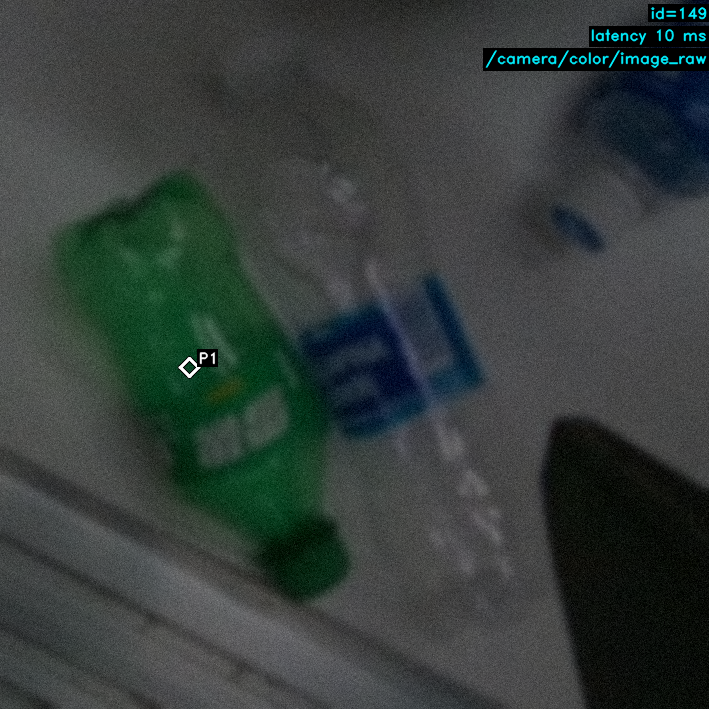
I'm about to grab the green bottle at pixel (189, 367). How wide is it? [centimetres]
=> about 6.1 centimeters
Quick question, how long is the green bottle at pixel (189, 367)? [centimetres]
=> about 15.9 centimeters
